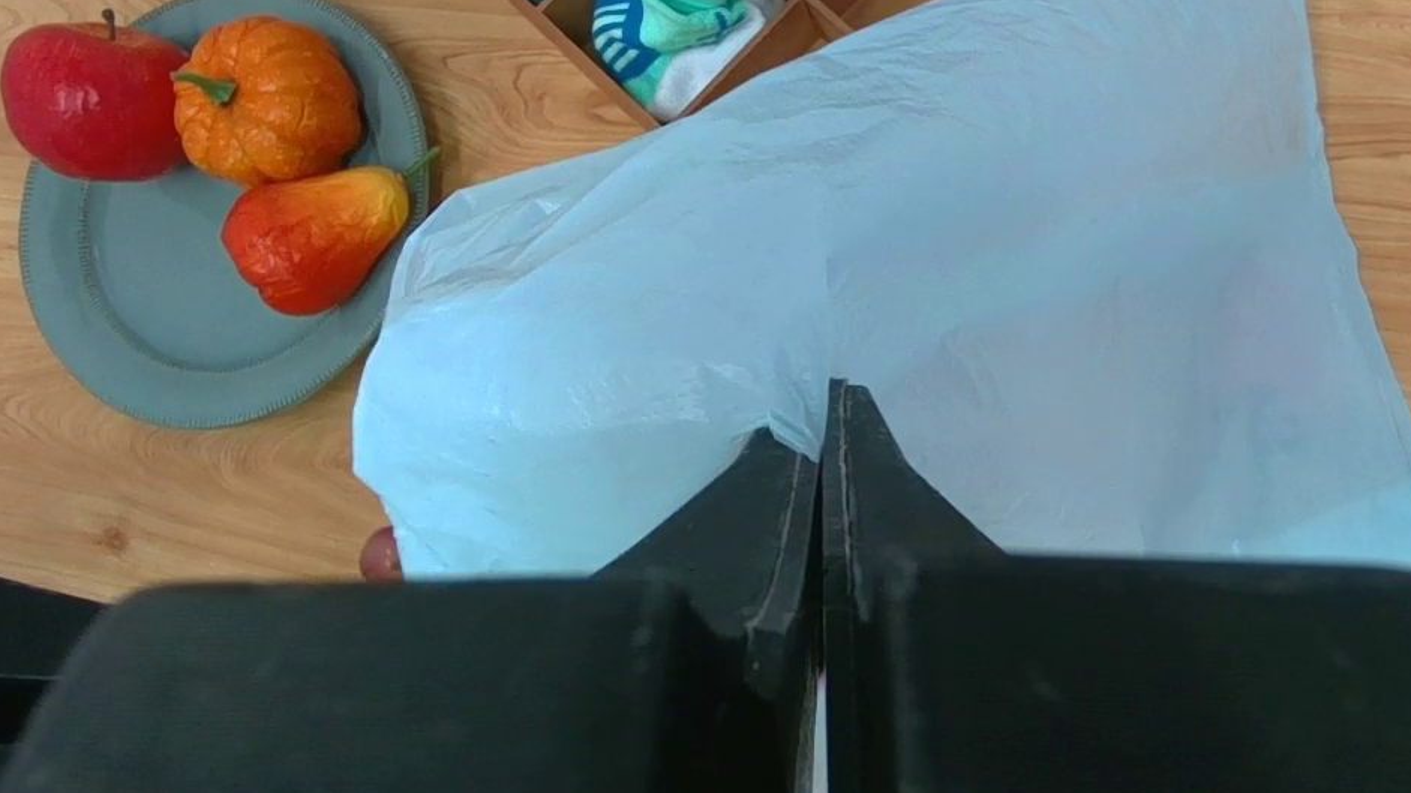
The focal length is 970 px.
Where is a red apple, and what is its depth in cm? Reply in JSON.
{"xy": [84, 69], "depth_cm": 42.3}
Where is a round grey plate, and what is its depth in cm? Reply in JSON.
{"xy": [164, 332], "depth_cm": 47.4}
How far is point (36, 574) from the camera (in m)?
0.477
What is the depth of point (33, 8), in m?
0.525
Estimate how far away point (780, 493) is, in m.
0.100
